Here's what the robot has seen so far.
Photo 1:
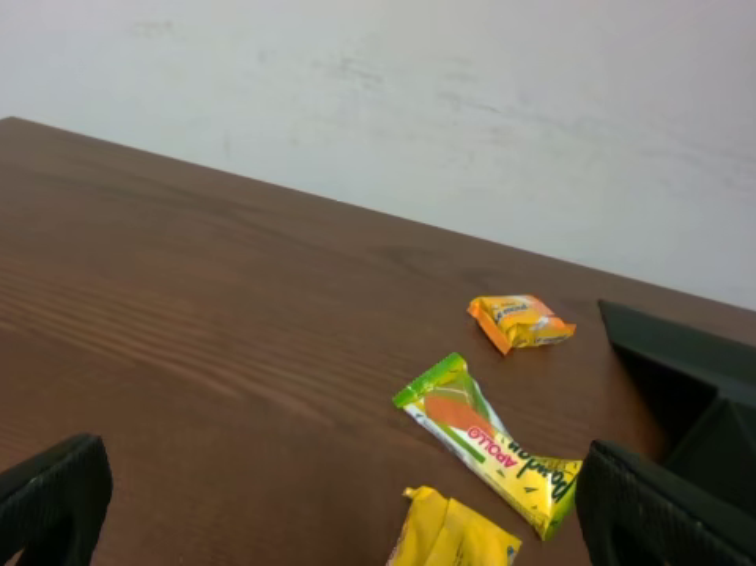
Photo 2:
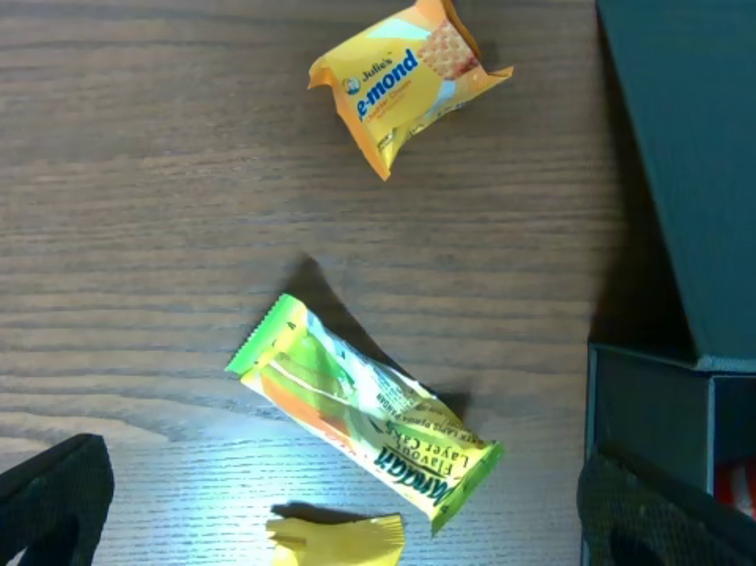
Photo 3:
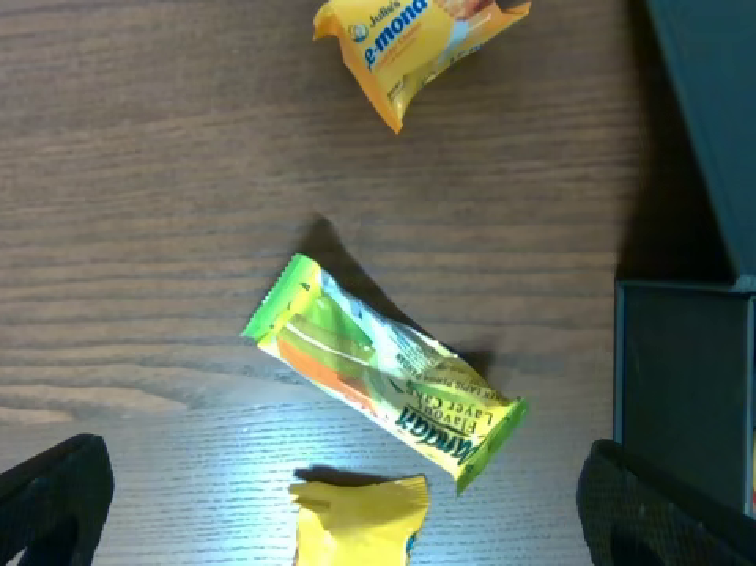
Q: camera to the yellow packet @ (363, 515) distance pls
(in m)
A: 0.228 m.
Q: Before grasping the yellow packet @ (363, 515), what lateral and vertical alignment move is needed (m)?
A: Right by 0.010 m; down by 0.121 m.
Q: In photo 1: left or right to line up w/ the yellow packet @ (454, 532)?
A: Right.
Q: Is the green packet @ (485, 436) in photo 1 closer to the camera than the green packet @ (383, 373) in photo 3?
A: No.
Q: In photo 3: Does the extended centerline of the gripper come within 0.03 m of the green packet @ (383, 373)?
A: No.
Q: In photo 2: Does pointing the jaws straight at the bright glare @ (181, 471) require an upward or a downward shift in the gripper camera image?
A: Down.
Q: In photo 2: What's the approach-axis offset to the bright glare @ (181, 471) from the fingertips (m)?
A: 0.114 m.
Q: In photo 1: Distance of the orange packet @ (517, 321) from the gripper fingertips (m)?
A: 0.360 m.
